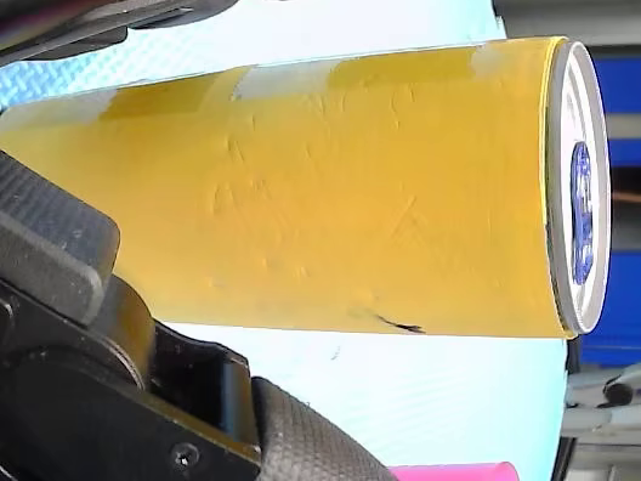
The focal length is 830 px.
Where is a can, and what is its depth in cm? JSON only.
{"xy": [408, 192], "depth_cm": 11.8}
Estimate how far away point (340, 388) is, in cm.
34.6
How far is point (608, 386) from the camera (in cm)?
193.3
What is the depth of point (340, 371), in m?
0.344
